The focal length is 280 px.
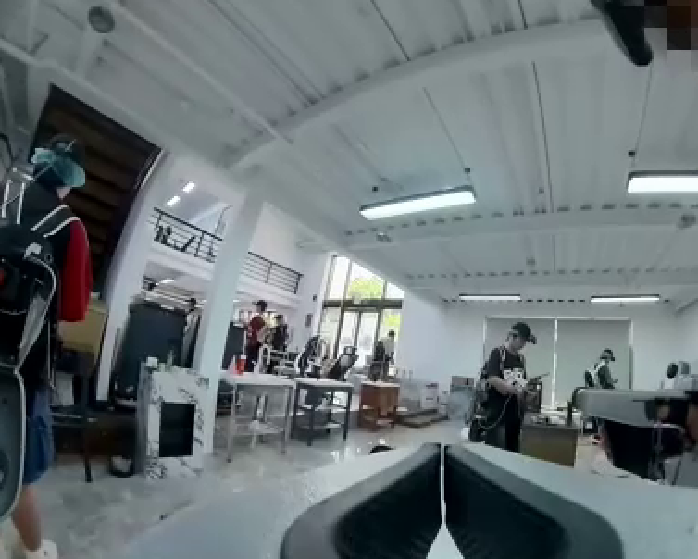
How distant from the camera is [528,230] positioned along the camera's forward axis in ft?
8.35

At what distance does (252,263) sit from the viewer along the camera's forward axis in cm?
667.6

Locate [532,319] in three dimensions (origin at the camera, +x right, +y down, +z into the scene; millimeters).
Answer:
(3336, 707, 4351)

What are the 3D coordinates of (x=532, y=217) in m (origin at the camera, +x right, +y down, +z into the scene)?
(1.908, -0.726, 2.539)

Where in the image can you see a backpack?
[13, 326]

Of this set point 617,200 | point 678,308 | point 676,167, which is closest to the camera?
point 676,167

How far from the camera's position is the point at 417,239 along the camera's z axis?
3461 mm

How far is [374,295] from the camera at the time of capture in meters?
5.37

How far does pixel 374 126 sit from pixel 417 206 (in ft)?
2.55

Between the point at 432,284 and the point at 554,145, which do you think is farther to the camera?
the point at 432,284

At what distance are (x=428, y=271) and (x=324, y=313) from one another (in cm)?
240.6

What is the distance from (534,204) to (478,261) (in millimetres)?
1733

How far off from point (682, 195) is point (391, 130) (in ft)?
9.11

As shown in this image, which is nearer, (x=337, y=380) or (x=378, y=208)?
(x=378, y=208)

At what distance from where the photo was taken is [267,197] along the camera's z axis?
3.26m

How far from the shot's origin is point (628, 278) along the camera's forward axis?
2.84 m

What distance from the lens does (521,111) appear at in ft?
5.14

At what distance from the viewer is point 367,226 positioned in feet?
12.75
